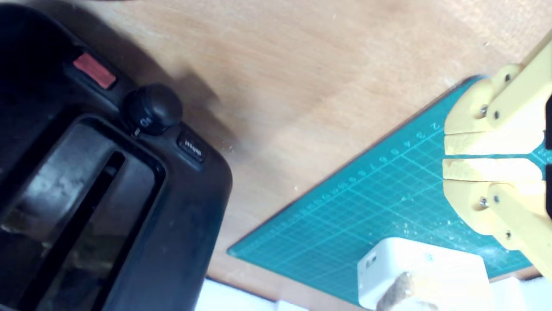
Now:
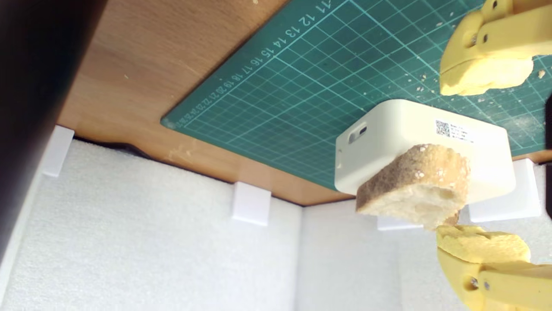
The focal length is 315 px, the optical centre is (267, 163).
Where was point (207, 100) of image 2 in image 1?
[262, 237]
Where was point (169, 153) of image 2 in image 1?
[226, 275]
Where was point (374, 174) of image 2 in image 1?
[385, 292]
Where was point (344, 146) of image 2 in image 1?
[363, 269]
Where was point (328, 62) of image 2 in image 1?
[343, 216]
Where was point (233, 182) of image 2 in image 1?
[275, 300]
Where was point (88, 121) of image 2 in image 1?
hidden
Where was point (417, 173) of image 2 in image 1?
[407, 291]
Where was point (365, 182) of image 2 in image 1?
[380, 298]
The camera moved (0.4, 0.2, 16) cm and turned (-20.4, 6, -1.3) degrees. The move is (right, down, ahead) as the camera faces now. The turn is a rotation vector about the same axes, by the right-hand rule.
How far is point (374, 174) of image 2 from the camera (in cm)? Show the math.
In image 1: (385, 292)
Lens distortion: small
With the camera's turn undone = (385, 292) rotated by (20.4, -6, 1.3) degrees = (340, 173)
Disparity in x = 340 − 374 = -34 px
Pixels from centre = 340 − 267 = 73 px
Depth = (focal length × move right − pixels from centre × move ahead) ÷ disparity = (315 × 0.4 − 73 × 16) ÷ (-34) = (126 − 1168) ÷ (-34) = -1042 ÷ (-34) = 30.6 cm
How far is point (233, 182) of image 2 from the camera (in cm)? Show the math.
In image 1: (275, 300)
Lens distortion: small
With the camera's turn undone = (275, 300) rotated by (20.4, -6, 1.3) degrees = (241, 180)
Disparity in x = 241 − 233 = 8 px, too small to triangulate
Estimated depth ≈ 59.2 cm
